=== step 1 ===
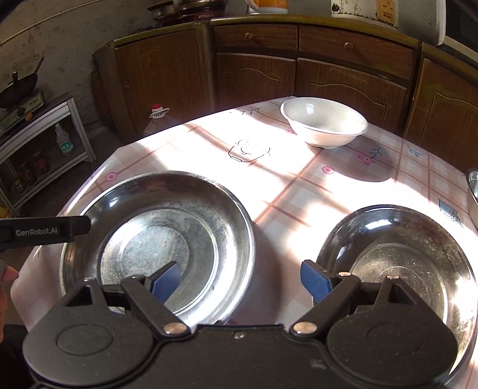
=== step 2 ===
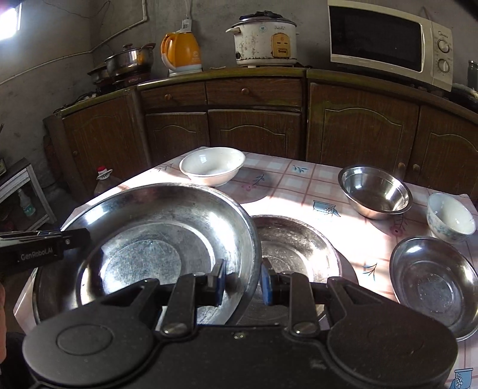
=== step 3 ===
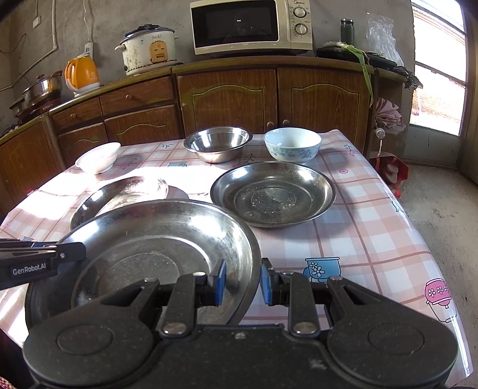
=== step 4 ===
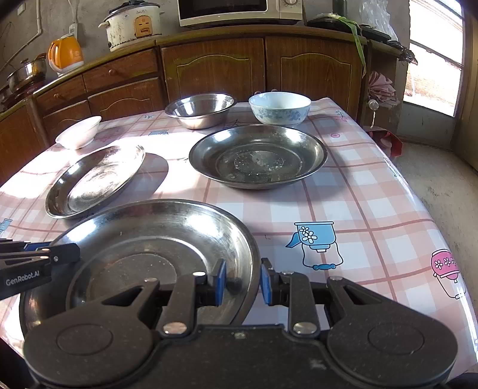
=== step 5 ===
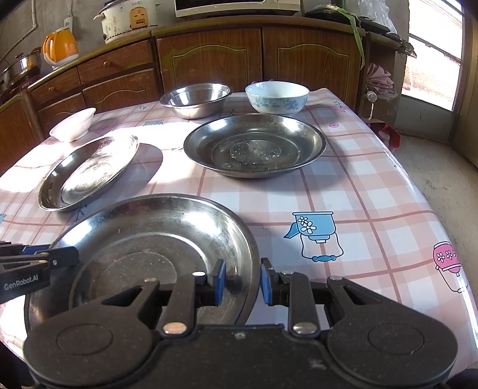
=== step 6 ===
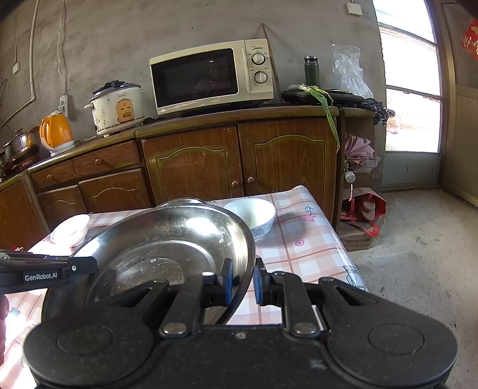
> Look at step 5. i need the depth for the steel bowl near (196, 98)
50.1 cm.
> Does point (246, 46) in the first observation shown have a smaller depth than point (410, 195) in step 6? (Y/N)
Y.
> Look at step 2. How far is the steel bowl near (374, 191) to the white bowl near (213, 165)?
39.9 cm.
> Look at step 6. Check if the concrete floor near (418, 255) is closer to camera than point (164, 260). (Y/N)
N.
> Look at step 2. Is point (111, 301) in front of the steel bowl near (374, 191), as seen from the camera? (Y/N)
Y.
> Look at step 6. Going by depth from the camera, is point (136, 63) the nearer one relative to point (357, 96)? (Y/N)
N.
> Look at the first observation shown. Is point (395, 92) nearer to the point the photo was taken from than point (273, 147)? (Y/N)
N.
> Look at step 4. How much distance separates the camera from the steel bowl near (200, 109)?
52.0 cm.
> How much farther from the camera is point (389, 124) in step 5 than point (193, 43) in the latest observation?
20.5 cm.
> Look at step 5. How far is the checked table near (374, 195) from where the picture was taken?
25.4 cm.
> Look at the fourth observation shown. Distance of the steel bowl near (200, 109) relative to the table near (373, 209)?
46.0 cm.
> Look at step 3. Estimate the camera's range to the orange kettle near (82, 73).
79.1 cm.
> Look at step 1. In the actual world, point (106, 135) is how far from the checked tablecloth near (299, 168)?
168.2 cm.
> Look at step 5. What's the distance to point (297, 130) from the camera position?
36.4 cm.
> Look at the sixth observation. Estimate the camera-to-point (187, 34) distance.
95.5 cm.
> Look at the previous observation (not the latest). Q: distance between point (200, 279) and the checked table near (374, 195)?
25.7 cm.
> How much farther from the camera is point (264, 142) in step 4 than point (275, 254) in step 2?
5.8 cm.
